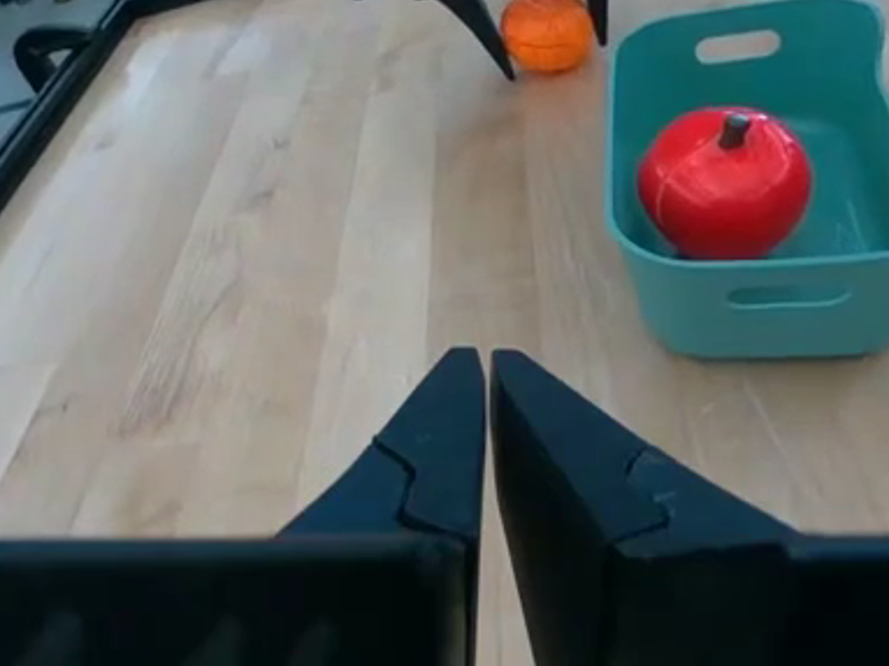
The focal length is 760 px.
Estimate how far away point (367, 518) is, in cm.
6.0
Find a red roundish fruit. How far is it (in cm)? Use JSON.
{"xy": [727, 182], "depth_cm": 25.0}
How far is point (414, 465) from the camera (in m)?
0.070
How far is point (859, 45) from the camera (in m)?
0.296
